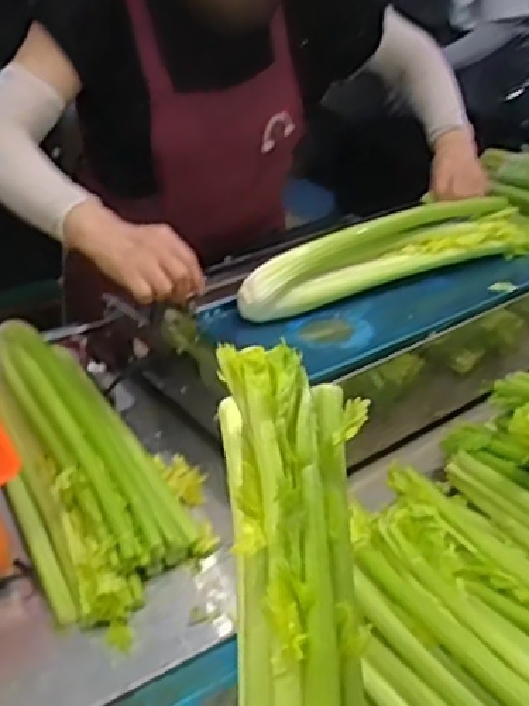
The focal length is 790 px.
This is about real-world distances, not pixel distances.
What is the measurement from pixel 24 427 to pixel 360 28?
0.736 m

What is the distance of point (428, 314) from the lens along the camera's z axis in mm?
957

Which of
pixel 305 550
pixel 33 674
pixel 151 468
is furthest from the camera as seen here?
pixel 151 468

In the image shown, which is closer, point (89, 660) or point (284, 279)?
point (89, 660)

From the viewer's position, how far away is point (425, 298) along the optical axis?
98.8 centimetres

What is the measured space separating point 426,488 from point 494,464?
0.263ft

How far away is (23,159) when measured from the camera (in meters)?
0.965

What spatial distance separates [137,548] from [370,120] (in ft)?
6.060

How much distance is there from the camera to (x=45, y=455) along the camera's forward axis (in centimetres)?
91.1

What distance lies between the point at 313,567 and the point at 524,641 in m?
0.369

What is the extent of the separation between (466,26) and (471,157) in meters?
1.136

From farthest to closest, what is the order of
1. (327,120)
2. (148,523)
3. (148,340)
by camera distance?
(327,120) > (148,340) > (148,523)

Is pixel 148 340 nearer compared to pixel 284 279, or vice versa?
pixel 284 279

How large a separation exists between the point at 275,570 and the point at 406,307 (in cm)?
66.4

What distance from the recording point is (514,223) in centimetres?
107.5

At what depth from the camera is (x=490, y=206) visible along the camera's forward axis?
1062 millimetres

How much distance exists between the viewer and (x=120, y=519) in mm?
811

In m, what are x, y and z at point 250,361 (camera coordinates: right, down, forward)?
(-0.007, 0.004, 0.379)

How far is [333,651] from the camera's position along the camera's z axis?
1.100 feet

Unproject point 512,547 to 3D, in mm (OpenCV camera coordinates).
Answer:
(248, 195, 774)

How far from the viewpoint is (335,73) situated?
3.940 ft

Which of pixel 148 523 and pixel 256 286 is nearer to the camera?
pixel 148 523

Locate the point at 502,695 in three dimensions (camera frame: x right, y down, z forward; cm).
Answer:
(17.6, 25.3, 56.8)
